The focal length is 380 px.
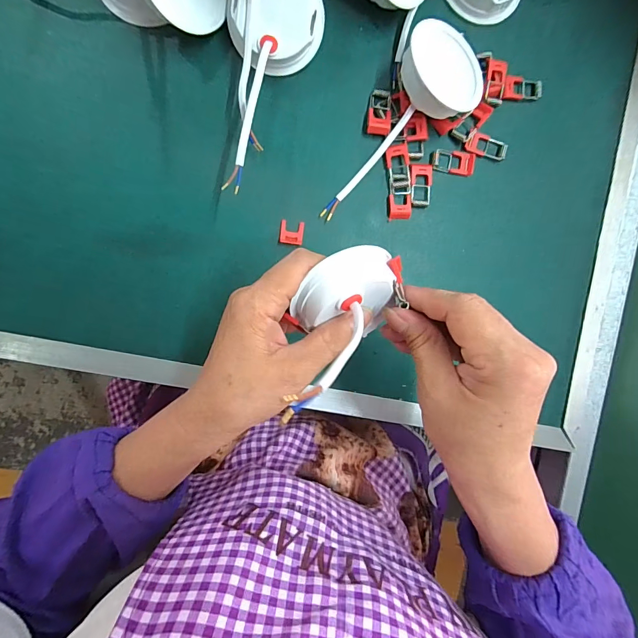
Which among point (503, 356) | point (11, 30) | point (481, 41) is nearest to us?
point (503, 356)

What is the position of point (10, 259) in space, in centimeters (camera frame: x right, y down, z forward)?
(-23.9, -4.6, 29.3)

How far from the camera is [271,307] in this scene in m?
0.210

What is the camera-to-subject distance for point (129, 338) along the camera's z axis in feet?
1.000

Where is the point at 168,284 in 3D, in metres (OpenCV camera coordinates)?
(-0.122, -0.028, 0.305)

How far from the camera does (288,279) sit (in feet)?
0.695

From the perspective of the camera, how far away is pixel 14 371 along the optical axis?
1.017 metres

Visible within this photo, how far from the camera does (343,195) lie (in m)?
0.314

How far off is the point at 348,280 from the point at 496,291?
7.45 inches

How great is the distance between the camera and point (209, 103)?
0.300m

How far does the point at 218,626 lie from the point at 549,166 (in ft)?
1.340

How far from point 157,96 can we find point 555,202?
1.138 feet

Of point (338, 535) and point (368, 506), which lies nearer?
point (338, 535)

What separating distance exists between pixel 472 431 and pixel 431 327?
0.060 meters

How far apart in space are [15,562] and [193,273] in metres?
0.213

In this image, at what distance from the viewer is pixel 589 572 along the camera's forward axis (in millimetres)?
231

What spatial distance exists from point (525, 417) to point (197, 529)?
0.641 feet

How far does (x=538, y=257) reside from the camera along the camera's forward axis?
34.0 centimetres

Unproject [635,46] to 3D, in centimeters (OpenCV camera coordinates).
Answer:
(28.6, -24.7, 34.3)

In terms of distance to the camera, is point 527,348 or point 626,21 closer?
point 527,348

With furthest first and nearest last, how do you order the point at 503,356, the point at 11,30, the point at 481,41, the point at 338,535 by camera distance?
the point at 481,41 > the point at 11,30 > the point at 338,535 > the point at 503,356

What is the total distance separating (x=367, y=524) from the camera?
268mm
